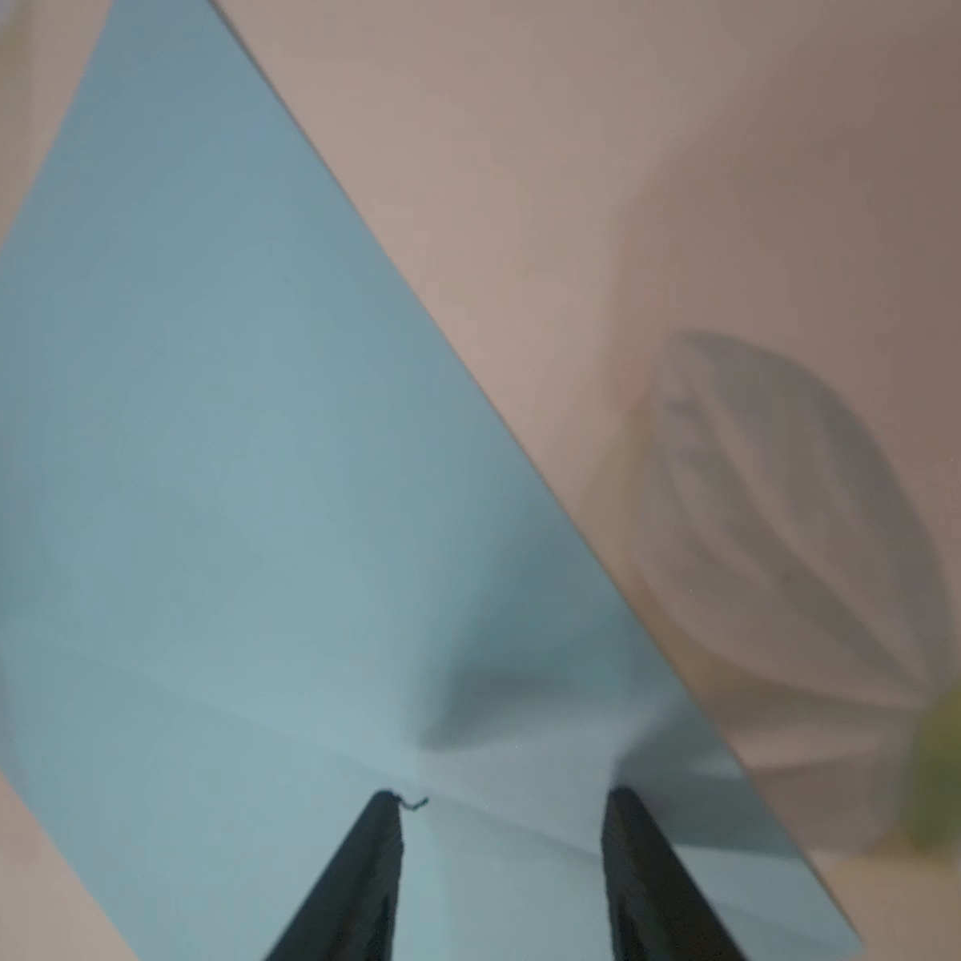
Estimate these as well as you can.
Prompt: would 0.02 meters of forward travel leave the gripper short of the pale printed butterfly at <786, 517>
(yes/no)
Response: no

Prompt: Is the pale printed butterfly at <786, 517> left or right of the robot hand?
Response: Compared with the jaws, the pale printed butterfly at <786, 517> is off to the right.

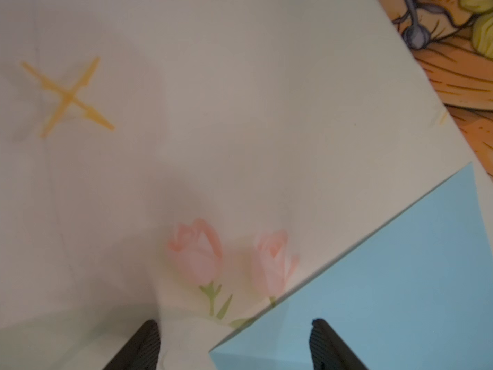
Prompt: would 0.02 meters of forward travel leave the gripper short of the sheet at <398, 305>
(yes/no)
Response: yes

Prompt: Is the sheet at <398, 305> left or right of the robot hand?
Response: Compared with the jaws, the sheet at <398, 305> is off to the right.

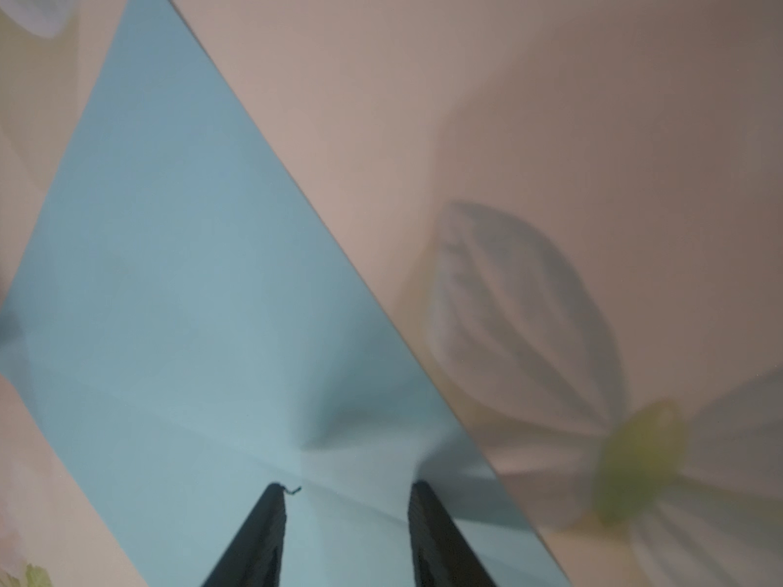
Prompt: would 0.06 meters of forward travel leave the gripper short of the blue sheet at <190, 304>
(yes/no)
Response: no

Prompt: Is the blue sheet at <190, 304> left or right of the robot hand?
Response: Compared with the jaws, the blue sheet at <190, 304> is off to the left.

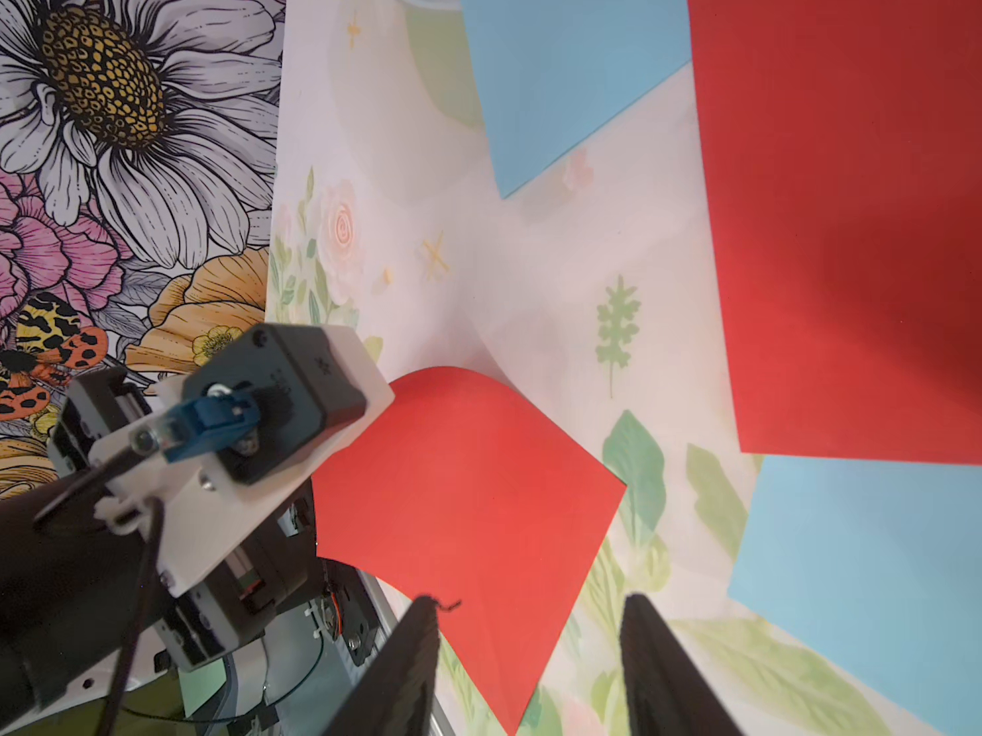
Prompt: Is the blue sheet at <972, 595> left or right of the robot hand?
Response: Compared with the jaws, the blue sheet is off to the right.

